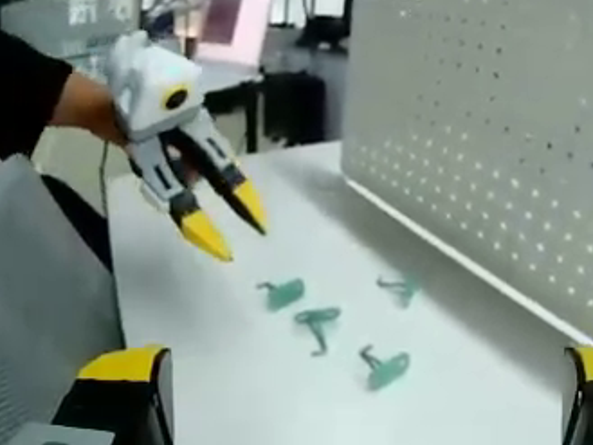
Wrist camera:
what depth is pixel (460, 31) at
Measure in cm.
That's 34.9 centimetres.

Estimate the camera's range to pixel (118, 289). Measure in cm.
39.0 centimetres.

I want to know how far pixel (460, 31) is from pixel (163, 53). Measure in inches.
Around 12.1 inches.

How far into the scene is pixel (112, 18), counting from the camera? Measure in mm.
Somewhere near 4649 millimetres.

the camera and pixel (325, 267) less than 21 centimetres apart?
no

